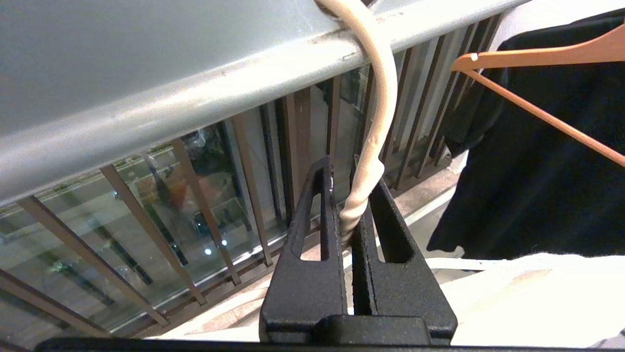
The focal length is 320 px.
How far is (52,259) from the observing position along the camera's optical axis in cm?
64.6

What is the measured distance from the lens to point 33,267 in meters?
0.633

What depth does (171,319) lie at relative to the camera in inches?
40.74

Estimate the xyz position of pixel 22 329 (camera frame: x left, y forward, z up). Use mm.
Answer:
(659, 712, -338)

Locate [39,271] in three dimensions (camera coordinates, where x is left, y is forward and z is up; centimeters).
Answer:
(56.5, 64.6, -18.8)

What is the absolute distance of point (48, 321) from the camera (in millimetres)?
738

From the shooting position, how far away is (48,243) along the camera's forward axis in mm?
620

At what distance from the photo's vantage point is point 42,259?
632 millimetres

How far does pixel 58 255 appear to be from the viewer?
2.128 ft

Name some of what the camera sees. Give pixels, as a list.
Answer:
- hanger (379,117)
- rail (146,97)

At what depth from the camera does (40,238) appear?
1.976 feet
